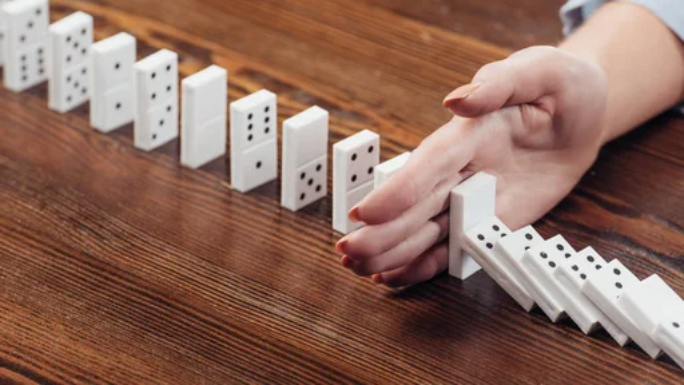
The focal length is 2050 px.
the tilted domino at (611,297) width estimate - 2.0 cm
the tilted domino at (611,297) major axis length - 4.5 cm
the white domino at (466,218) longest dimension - 4.8 cm
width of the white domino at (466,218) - 1.9 cm
